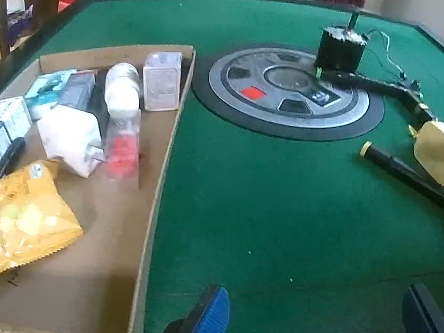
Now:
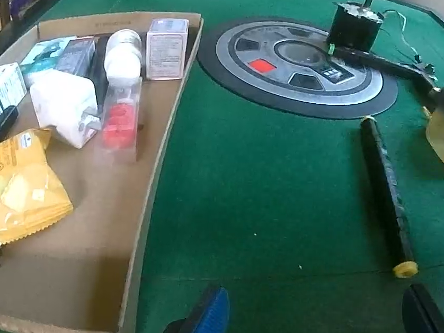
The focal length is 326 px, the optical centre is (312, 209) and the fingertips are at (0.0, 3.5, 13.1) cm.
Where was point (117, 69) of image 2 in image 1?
[117, 102]
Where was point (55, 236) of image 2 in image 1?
[67, 258]
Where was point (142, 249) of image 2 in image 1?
[147, 267]
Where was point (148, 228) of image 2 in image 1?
[152, 249]
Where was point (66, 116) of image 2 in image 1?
[72, 148]
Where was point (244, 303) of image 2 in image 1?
[243, 313]
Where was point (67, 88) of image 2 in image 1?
[72, 122]
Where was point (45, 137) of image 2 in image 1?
[53, 167]
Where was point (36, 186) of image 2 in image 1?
[49, 212]
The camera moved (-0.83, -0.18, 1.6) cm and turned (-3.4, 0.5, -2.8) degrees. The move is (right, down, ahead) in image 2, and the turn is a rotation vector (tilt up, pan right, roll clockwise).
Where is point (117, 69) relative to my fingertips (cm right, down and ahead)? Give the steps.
Match in image 1: (117, 102)
Lens distortion: too large to triangulate
Estimated depth ≈ 20.5 cm
Right of the camera ≈ -15.3 cm
Down from the camera ≈ -11.0 cm
From the fingertips = (right, down, depth) - fingertips = (-15.3, -11.0, 20.5) - (0.0, 3.5, 13.1) = (-15.3, -14.5, 7.4) cm
Between the fingers? no
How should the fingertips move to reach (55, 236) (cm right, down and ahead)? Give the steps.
Match in image 1: (67, 258)
Lens distortion: too large to triangulate
Estimated depth ≈ 14.4 cm
Right of the camera ≈ -14.8 cm
Down from the camera ≈ 1.6 cm
From the fingertips = (right, down, depth) - fingertips = (-14.8, 1.6, 14.4) - (0.0, 3.5, 13.1) = (-14.8, -1.9, 1.3) cm
Between the fingers? no
